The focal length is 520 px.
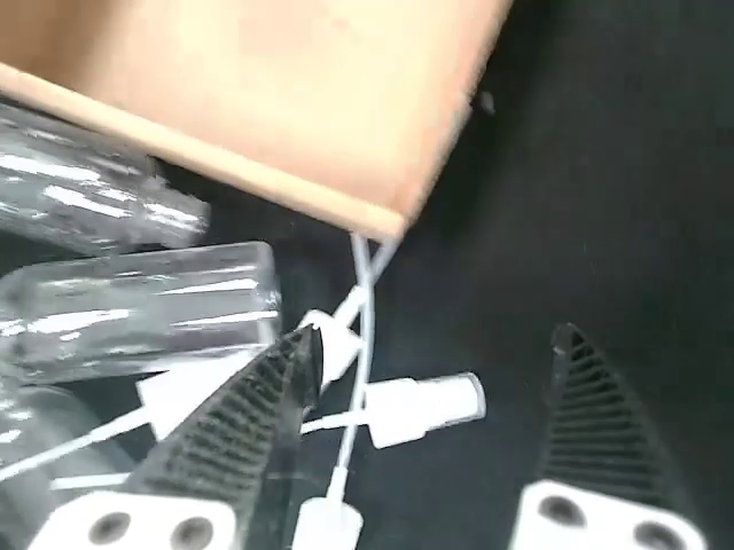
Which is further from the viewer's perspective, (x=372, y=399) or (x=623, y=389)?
(x=372, y=399)

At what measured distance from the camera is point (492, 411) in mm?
206

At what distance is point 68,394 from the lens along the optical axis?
0.194 metres

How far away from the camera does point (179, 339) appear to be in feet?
0.573

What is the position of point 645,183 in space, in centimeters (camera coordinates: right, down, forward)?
(11.2, -3.4, 20.5)

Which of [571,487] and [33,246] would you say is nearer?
[571,487]

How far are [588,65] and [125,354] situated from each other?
0.663 feet

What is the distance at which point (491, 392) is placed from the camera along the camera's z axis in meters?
0.206

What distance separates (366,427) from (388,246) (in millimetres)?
71

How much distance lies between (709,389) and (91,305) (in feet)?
0.773

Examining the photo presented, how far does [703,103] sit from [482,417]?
0.152 meters

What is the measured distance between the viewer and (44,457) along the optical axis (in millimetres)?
185

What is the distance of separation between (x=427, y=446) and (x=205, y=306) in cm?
10.2

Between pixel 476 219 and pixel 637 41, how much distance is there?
94 mm

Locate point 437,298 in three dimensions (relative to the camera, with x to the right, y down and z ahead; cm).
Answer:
(3.1, 1.1, 20.3)

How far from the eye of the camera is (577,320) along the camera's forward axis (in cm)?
20.7

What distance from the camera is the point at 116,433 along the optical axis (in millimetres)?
195

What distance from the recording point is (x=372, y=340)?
20.2 cm

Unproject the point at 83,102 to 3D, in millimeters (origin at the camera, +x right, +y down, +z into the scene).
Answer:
(-79, -48, 149)

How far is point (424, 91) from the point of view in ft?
0.648

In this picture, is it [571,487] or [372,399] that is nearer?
[571,487]
